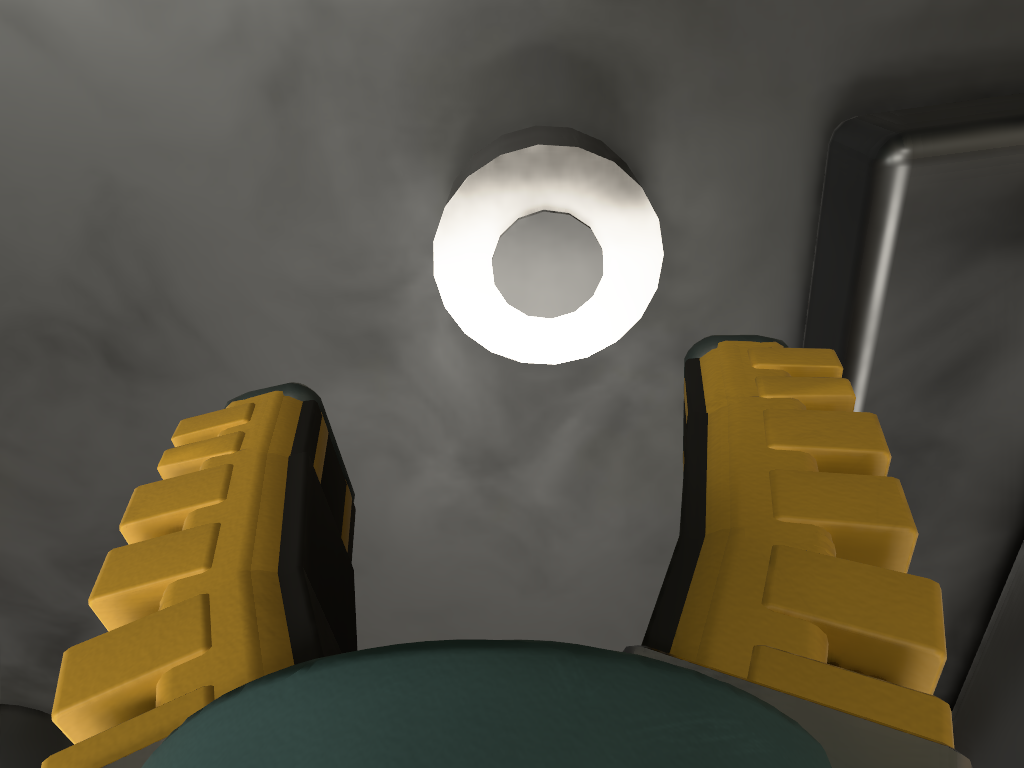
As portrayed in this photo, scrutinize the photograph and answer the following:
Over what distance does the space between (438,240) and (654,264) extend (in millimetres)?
66

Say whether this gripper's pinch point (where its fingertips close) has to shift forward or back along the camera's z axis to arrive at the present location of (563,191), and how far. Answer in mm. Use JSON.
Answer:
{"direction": "forward", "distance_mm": 60}

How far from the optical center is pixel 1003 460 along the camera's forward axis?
0.22 meters

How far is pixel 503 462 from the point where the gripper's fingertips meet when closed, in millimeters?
155

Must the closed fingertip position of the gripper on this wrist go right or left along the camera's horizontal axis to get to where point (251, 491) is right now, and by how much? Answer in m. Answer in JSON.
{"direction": "left", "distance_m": 0.037}

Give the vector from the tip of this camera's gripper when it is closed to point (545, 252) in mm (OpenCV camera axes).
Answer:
(11, -52, 67)

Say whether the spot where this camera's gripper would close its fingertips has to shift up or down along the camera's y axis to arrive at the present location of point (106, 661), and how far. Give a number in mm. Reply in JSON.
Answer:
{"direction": "down", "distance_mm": 17}

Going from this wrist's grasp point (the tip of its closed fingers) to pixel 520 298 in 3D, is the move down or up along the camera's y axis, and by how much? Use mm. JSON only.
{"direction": "up", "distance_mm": 40}

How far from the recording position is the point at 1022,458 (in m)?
0.22

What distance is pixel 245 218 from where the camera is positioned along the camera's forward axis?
0.21m

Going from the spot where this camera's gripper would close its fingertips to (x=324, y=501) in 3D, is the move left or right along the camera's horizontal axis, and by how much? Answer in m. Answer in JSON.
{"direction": "left", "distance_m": 0.031}

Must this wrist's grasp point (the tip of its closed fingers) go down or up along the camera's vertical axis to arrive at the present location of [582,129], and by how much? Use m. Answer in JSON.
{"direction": "up", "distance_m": 0.095}

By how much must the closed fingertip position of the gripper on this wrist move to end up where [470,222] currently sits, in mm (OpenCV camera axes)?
(-11, -61, 65)

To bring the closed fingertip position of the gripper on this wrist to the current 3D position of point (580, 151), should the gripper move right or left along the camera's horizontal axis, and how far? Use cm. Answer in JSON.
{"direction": "right", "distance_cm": 2.0}

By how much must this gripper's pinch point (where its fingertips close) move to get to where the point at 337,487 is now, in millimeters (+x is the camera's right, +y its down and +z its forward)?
(-32, 6, 1)

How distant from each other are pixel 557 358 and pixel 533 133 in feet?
0.23

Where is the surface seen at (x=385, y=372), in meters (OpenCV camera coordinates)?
(-0.050, -0.005, 0.247)

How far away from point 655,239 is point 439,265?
65 millimetres

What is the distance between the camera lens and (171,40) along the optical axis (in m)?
0.19

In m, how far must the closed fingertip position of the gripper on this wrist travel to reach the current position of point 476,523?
0.18
